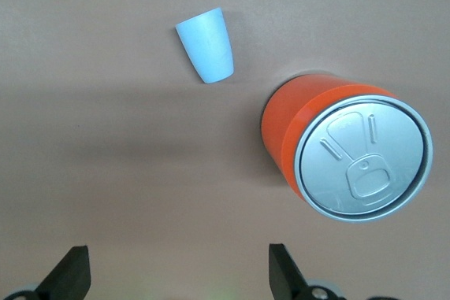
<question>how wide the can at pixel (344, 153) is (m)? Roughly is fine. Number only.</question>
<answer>0.16</answer>
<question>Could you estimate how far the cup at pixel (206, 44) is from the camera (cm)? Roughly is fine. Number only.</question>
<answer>46</answer>
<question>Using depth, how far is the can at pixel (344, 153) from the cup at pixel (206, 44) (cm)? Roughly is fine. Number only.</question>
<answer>25</answer>
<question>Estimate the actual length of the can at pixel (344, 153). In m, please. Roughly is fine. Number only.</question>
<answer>0.25</answer>
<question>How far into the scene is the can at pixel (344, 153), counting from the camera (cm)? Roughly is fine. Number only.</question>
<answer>36</answer>
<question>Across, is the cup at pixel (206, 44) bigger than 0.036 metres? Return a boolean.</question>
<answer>True</answer>
